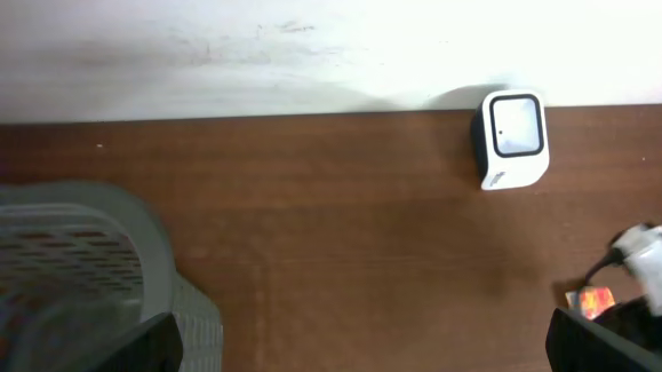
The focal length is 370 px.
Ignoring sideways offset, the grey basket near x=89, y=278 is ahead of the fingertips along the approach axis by 248 mm.
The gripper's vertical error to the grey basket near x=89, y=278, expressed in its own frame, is 179 mm down.
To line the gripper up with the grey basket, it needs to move 300 mm left.
